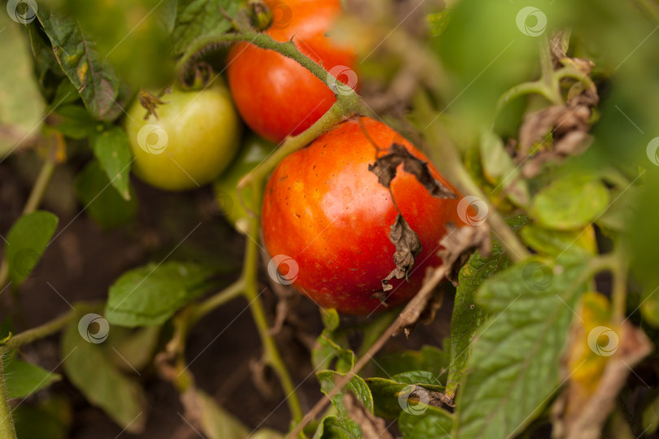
Let me know whether the ripe red tomato at 350,219 exceeds 3 centimetres in width.
(A) Yes
(B) No
(A)
Wider than 3 centimetres? I mean the green unripe tomato at 185,137.
(A) No
(B) Yes
(B)
For a 1.1 centimetres opening, is the serrated tomato leaf at 154,293 narrow enough?
(A) No
(B) Yes
(A)
between the ripe red tomato at 350,219 and the serrated tomato leaf at 154,293 which is further from camera
(A) the serrated tomato leaf
(B) the ripe red tomato
(A)
open gripper how much for the tomato stalk at 260,310? I need it in cm.
0.5 centimetres
